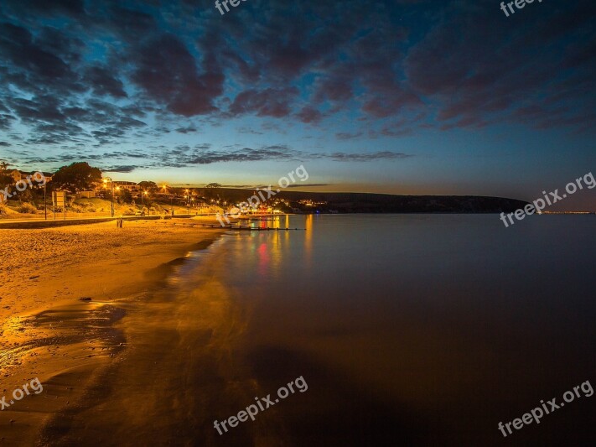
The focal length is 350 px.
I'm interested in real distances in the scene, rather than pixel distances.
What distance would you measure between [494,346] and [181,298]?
30.7 feet

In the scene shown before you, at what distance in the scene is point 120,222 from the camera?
41687 millimetres

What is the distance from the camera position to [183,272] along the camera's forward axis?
1669cm

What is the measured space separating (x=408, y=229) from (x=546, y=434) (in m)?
69.7

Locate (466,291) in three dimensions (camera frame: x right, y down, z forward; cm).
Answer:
(760, 308, 1608)

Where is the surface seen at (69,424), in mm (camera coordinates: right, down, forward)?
(-3028, 2672, 4484)

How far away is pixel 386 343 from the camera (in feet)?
29.6

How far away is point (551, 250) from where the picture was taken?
114 feet

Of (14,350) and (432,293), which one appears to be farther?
(432,293)

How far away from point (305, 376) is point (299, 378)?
0.60 ft

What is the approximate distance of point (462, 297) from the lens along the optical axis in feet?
48.7

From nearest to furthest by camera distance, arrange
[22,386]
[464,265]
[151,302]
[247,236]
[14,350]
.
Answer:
[22,386] < [14,350] < [151,302] < [464,265] < [247,236]

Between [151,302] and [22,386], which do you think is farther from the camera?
[151,302]

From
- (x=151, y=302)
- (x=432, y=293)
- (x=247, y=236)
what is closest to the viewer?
(x=151, y=302)

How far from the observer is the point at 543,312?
13.0m

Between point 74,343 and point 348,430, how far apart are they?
571 centimetres

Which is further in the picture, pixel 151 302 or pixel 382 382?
pixel 151 302

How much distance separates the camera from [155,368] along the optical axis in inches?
249

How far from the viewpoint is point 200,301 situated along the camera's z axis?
1161 centimetres

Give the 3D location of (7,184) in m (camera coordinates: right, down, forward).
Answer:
(-62.28, -8.23, 72.00)

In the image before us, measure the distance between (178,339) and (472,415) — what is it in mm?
6045

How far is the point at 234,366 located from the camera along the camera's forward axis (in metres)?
6.92

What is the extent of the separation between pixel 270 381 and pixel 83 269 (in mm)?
12401
